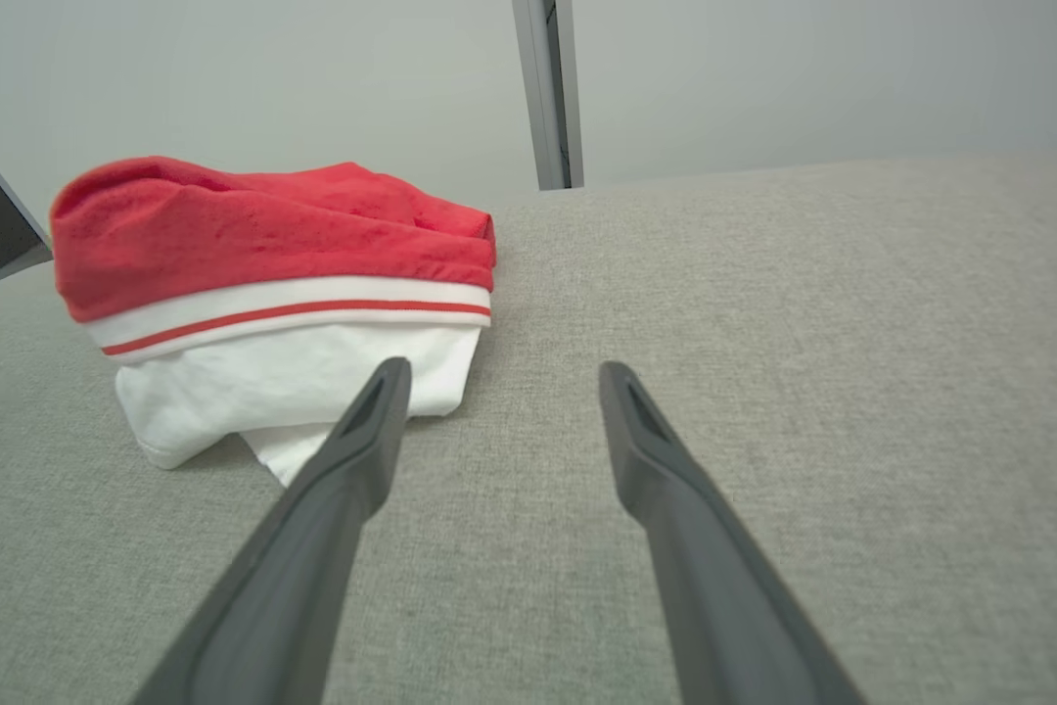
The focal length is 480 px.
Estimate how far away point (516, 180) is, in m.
0.68
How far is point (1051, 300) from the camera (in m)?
0.19
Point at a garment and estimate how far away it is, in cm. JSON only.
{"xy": [251, 282], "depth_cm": 17.0}
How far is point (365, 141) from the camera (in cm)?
67.7
